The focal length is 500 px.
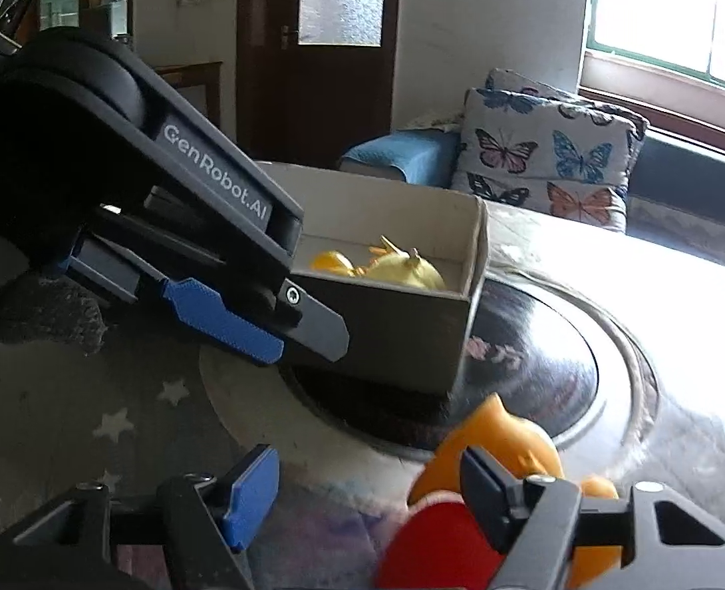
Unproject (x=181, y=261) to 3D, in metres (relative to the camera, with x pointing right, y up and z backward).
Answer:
(-0.049, 0.010, -0.127)

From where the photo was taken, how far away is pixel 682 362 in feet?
1.069

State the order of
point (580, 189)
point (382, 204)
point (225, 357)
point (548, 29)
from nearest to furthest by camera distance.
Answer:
point (225, 357)
point (382, 204)
point (580, 189)
point (548, 29)

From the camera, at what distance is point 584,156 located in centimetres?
145.7

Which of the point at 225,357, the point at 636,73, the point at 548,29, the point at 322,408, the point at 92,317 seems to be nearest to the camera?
the point at 92,317

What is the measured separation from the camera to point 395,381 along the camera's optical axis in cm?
29.2

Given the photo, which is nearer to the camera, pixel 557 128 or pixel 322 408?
pixel 322 408

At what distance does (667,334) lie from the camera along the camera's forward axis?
363 millimetres

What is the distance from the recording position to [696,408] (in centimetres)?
27.8

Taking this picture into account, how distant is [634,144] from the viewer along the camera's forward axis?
4.777 feet

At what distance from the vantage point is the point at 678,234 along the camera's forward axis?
1.555 m

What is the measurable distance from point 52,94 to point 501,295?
0.377 m

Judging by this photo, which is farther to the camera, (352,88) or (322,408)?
(352,88)

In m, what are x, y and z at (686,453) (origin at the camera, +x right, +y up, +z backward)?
(0.197, -0.092, -0.241)

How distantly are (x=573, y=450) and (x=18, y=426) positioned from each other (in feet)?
1.068

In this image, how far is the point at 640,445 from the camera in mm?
249

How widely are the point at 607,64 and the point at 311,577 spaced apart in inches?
100.30

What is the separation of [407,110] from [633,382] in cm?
190.7

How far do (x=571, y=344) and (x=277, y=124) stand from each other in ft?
8.013

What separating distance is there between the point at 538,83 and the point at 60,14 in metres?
3.825

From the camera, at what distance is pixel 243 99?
230.0 centimetres

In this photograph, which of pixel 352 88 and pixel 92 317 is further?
pixel 352 88

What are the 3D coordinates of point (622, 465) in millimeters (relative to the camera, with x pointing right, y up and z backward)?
(146, -93, -237)
